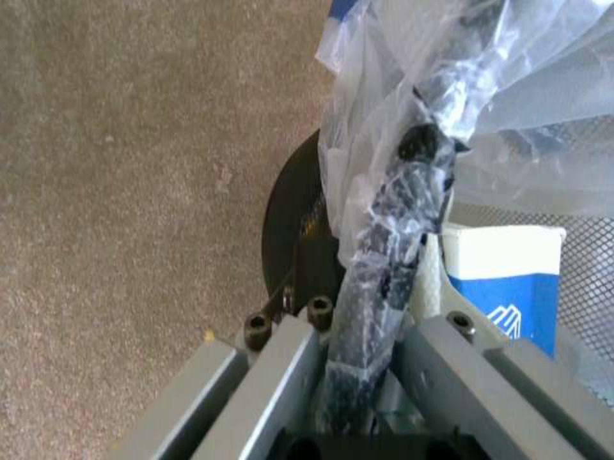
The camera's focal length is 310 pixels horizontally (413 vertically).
Distance between the point at (247, 266) and the point at (178, 69) please
a) 163 millimetres
b) 104 millimetres
a)
Report the depth value at the point at (142, 184).
a) 290 millimetres
b) 181 millimetres
c) 112 millimetres
a)
what is distance of the point at (66, 407) to the camera
a) 258 millimetres
b) 429 millimetres
a)
How far away does the point at (242, 295) sit from the point where this was shot?
a) 550 millimetres
b) 316 millimetres
b)
